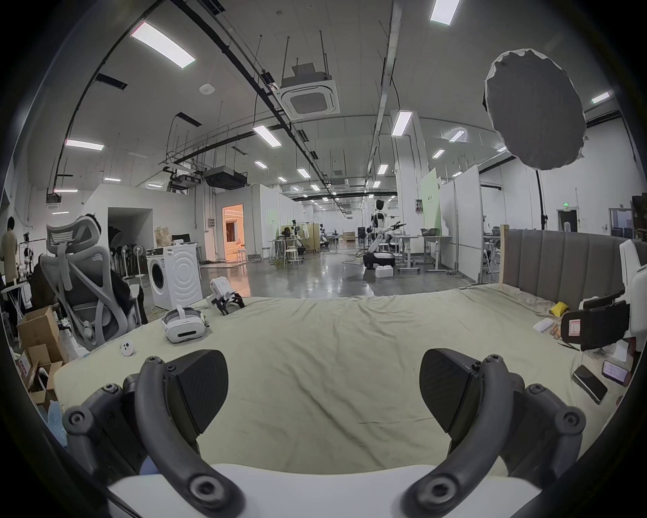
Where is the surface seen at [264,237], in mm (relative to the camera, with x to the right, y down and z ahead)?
(-2203, -809, 6771)

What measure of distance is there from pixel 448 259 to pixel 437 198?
1.251m

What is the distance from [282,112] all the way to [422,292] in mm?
4774

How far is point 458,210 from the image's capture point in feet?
9.119

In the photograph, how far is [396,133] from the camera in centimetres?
395.4

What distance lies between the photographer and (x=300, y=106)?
2.702 metres

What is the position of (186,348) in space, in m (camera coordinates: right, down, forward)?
(-0.474, 0.307, 0.499)

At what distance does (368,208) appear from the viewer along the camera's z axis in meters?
7.027

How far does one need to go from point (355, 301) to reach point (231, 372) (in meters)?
0.683

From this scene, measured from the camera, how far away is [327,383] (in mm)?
390

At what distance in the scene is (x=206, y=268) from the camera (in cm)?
565.0

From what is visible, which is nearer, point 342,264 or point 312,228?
point 342,264

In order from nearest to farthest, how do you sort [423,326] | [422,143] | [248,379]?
1. [248,379]
2. [423,326]
3. [422,143]

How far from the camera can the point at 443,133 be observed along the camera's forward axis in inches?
198.18

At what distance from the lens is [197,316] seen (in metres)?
0.640

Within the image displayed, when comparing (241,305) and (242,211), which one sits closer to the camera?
(241,305)

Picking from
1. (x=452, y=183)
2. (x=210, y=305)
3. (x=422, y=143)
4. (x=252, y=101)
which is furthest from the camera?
(x=422, y=143)

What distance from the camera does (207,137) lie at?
5032 mm

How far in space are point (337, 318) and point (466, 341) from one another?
19.83 inches

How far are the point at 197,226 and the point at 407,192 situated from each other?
775.5cm

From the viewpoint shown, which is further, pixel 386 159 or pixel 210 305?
pixel 386 159

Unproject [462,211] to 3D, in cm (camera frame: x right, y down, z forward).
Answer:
(233.9, -81.0, 261.3)

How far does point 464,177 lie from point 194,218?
869.8 cm
